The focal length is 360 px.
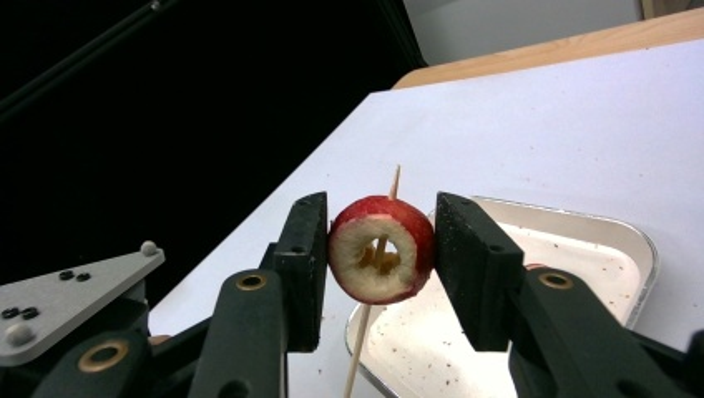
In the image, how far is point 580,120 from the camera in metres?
0.303

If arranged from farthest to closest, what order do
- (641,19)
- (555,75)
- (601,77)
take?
1. (641,19)
2. (555,75)
3. (601,77)

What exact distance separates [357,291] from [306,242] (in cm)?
1.9

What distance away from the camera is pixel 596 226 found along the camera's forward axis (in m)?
0.211

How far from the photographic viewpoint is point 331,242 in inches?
3.44

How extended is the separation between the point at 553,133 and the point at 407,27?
1.462 meters

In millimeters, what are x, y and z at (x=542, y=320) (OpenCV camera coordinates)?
(31, 20, 58)

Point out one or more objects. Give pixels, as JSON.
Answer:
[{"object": "cored fruit", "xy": [382, 249]}]

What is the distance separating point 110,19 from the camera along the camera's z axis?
1030mm

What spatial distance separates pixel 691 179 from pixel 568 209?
0.066 metres

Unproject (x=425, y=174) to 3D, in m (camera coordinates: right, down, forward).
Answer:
(0.077, -0.024, 0.374)

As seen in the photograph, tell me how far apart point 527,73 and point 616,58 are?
8.7 cm

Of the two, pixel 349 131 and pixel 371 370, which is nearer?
pixel 371 370

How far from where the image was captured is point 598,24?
125.5cm

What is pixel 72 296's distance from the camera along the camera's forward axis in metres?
0.125

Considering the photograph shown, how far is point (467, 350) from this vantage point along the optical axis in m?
0.212

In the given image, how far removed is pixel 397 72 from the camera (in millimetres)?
1673

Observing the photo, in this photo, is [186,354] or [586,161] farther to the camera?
[586,161]
